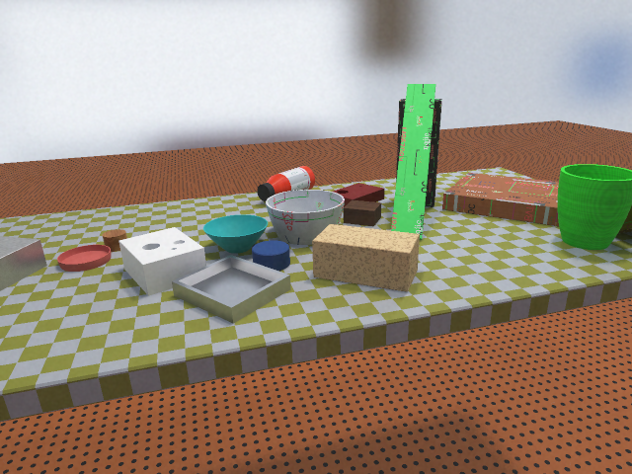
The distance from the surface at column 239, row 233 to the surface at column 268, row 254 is 4 in.
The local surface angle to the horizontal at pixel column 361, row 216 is 90 deg.
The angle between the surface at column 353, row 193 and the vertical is 90 deg.
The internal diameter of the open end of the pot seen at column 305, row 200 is 4 in.
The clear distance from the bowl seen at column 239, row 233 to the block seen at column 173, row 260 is 1 in.
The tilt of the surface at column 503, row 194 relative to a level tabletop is 0 deg.
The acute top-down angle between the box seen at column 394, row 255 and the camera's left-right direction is 22 deg.
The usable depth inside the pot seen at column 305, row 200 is 2 in.
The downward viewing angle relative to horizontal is 22 deg.
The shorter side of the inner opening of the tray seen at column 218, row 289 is 3 in.
